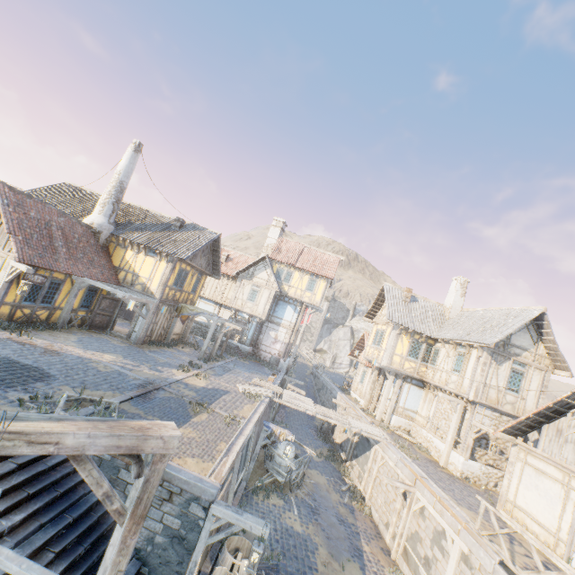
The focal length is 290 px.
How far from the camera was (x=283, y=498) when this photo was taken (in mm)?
13477

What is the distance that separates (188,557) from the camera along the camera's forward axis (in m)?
6.88

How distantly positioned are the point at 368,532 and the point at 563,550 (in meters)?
7.06

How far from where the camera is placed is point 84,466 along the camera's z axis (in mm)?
2486

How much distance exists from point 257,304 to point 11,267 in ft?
60.4

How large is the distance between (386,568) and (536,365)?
42.6 ft

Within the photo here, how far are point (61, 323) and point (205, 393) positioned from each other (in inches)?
344

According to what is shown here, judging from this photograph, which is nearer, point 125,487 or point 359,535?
point 125,487

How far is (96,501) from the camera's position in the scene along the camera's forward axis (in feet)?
22.6

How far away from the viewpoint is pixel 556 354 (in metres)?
15.8

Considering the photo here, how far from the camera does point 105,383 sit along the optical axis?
10.7 metres

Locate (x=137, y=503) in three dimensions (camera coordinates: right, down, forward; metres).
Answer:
(-1.45, 2.08, 2.76)

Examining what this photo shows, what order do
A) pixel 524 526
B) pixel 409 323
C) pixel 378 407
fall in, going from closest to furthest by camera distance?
1. pixel 524 526
2. pixel 409 323
3. pixel 378 407

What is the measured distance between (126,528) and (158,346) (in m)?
17.9

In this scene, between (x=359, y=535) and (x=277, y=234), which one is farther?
(x=277, y=234)

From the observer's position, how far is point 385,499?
1434 centimetres

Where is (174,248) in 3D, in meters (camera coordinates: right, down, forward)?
(-7.19, -2.49, 18.33)

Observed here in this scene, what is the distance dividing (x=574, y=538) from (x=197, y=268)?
22.5 metres

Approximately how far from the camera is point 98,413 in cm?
854

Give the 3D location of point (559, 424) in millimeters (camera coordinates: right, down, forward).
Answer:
(10716, 5402, 11336)

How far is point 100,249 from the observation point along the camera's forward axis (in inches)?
702

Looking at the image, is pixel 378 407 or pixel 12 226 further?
pixel 378 407

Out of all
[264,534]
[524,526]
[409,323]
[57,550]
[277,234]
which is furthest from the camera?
[277,234]
